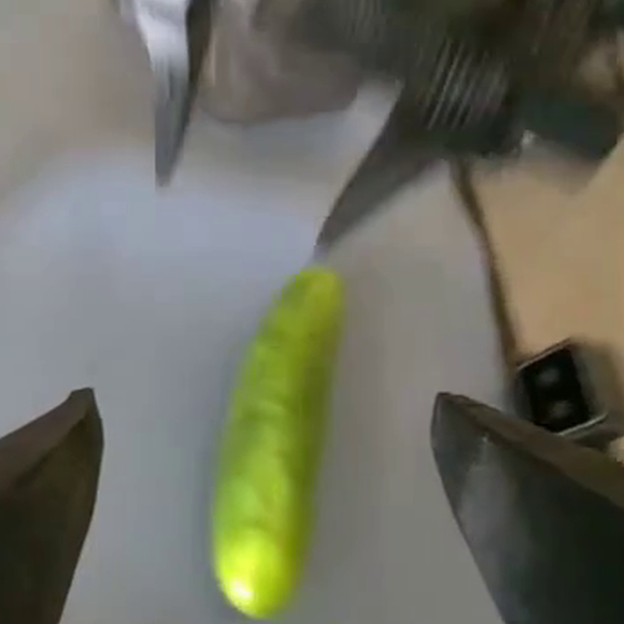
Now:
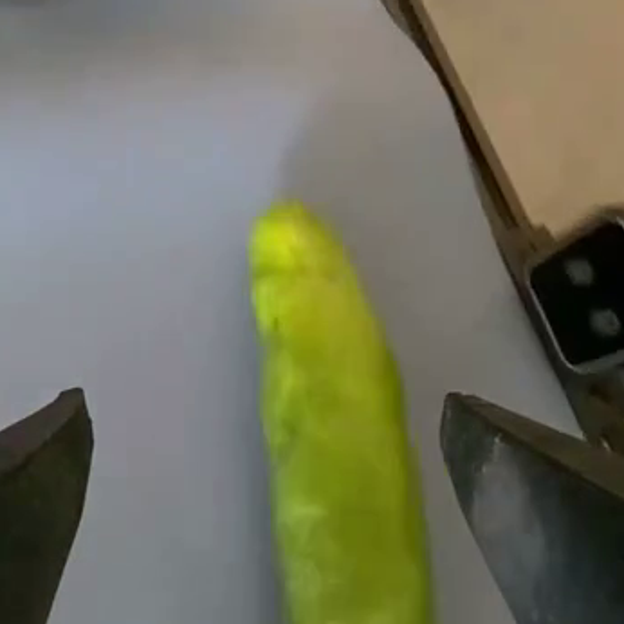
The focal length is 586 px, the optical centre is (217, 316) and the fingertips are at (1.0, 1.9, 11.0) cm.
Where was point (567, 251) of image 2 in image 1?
[540, 362]
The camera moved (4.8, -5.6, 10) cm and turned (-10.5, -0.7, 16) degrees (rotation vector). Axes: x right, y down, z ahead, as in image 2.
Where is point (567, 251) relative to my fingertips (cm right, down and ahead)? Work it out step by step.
In image 1: (540, 362)
Lens distortion: small
Corrected for the turn = (540, 362) rotated by (10.5, 0.7, -16) degrees = (540, 161)
Disparity in y = 161 - 251 = -90 px
Pixels from centre = 161 - 316 = -155 px
Depth = (focal length × move down - pixels from centre × move ahead) / disparity = (586 × (-5.6) - (-155) × 10) / (-90) = (-3281.6 - (-1550)) / (-90) = -1731.6 / (-90) = 19.2 cm
Right of the camera = (x - centre x) × depth / focal length = (567 - 217) × 19.2 / 586 = 11.5 cm
Down from the camera = (y - centre y) × depth / focal length = (251 - 316) × 19.2 / 586 = -2.1 cm
Offset = (right, down, depth) - fingertips = (11.5, -2.1, 19.2) - (1.0, 1.9, 11.0) = (10.5, -4.0, 8.2) cm
Would the fingertips close on that exact spot? no
